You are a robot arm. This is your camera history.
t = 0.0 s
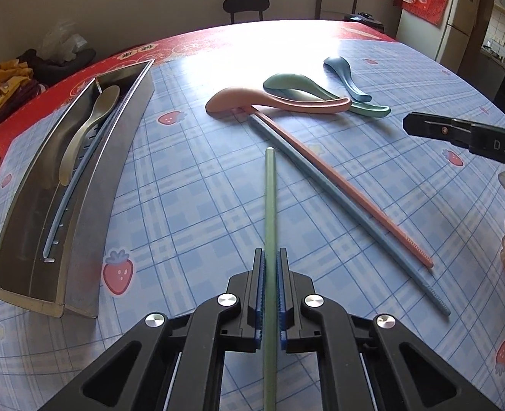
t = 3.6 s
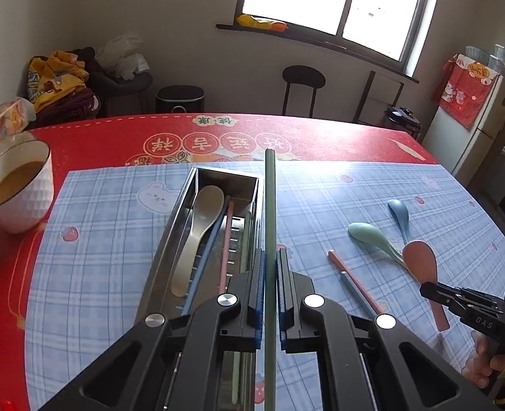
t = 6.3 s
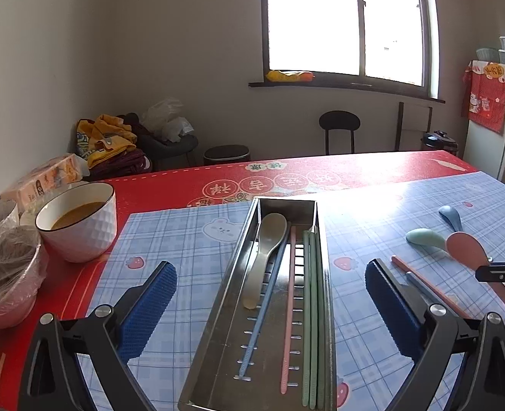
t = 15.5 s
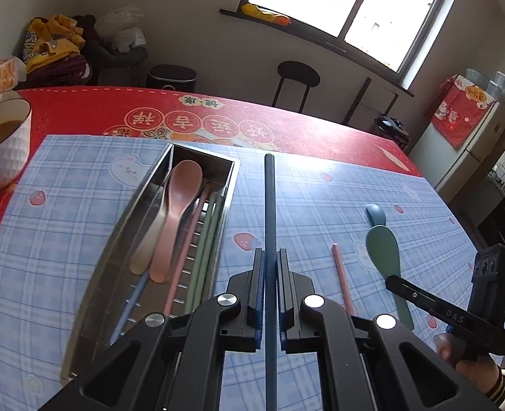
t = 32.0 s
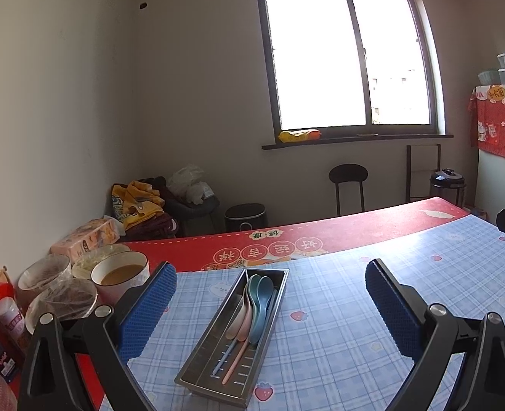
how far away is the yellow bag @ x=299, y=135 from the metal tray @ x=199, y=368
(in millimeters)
That's roughly 1292 mm.
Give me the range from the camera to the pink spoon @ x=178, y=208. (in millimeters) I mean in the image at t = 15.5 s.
240 mm or so.
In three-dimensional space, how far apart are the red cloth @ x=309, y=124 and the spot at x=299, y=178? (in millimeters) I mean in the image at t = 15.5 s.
They're about 255 mm apart.
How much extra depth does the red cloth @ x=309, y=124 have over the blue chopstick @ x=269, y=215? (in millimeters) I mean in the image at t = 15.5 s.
By about 415 mm.
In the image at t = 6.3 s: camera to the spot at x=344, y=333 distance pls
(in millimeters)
Somewhere near 181 mm.
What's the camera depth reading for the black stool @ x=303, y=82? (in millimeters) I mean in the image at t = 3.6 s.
Roughly 1134 mm from the viewpoint.
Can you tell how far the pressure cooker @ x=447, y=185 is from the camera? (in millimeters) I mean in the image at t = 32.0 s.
Roughly 1081 mm from the viewpoint.
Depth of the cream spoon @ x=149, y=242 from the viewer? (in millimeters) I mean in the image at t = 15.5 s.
204 mm.
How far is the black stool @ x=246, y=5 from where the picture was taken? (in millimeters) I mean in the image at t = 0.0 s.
Estimated at 888 mm.
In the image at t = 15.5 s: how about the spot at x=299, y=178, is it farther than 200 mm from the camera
Yes.
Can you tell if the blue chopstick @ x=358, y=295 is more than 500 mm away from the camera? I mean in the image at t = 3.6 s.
No.
